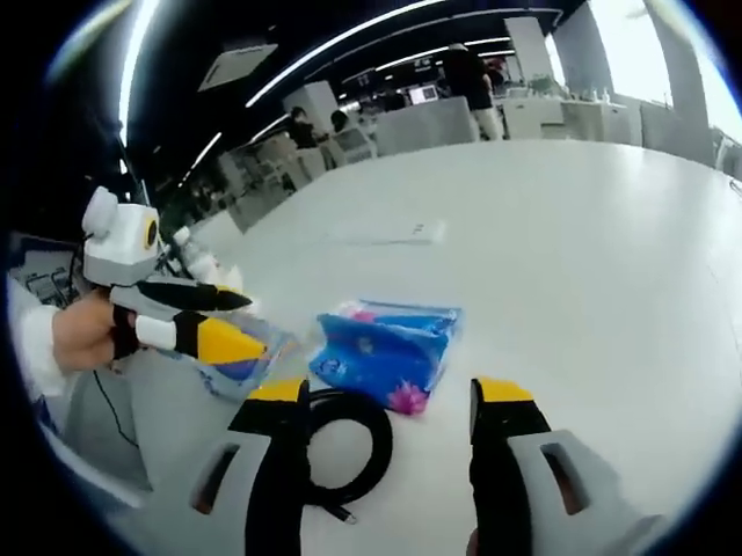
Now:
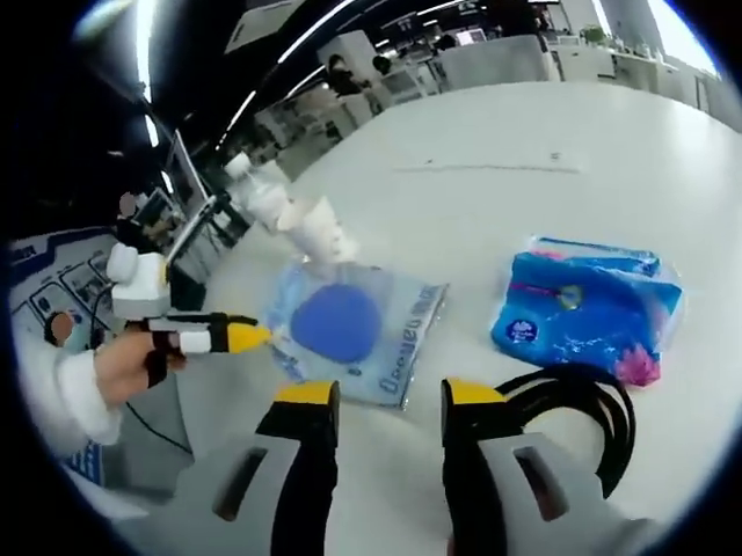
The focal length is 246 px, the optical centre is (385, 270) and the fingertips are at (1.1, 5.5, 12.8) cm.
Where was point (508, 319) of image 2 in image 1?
[324, 357]
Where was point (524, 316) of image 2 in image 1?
[335, 356]
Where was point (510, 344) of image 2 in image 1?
[321, 373]
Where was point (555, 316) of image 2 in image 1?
[355, 358]
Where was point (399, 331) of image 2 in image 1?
[265, 361]
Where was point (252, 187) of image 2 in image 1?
[191, 253]
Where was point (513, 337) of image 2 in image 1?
[322, 369]
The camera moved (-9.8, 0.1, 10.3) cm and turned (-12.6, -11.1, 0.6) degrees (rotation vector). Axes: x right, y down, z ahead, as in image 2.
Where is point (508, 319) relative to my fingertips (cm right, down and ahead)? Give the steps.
In image 1: (324, 357)
Lens distortion: too large to triangulate
Depth ≈ 15.1 cm
Right of the camera ≈ 8.4 cm
Down from the camera ≈ 3.3 cm
Offset = (right, down, depth) - fingertips = (8.4, 3.3, 15.1) - (1.1, 5.5, 12.8) = (7.3, -2.2, 2.3) cm
Would the fingertips close on that exact spot? no
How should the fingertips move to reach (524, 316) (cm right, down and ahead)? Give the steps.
In image 1: (335, 356)
Lens distortion: too large to triangulate
Depth ≈ 14.7 cm
Right of the camera ≈ 9.6 cm
Down from the camera ≈ 3.2 cm
Offset = (right, down, depth) - fingertips = (9.6, 3.2, 14.7) - (1.1, 5.5, 12.8) = (8.5, -2.3, 1.9) cm
Would the fingertips close on that exact spot? no
